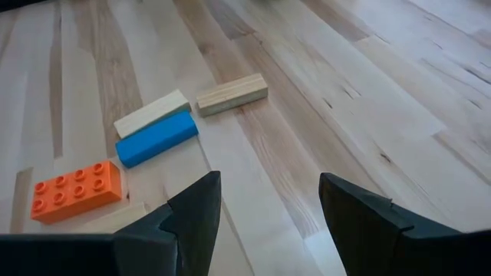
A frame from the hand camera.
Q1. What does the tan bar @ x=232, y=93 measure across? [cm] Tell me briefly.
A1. 2.7cm or so.

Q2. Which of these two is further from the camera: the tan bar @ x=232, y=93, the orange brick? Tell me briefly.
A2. The tan bar is the more distant one.

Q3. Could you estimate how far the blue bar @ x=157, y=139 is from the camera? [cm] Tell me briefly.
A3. About 23.4cm from the camera.

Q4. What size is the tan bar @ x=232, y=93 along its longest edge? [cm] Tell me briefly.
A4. It's 7.6cm long.

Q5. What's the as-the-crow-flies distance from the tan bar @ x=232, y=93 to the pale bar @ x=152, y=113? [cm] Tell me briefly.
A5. roughly 8.5cm

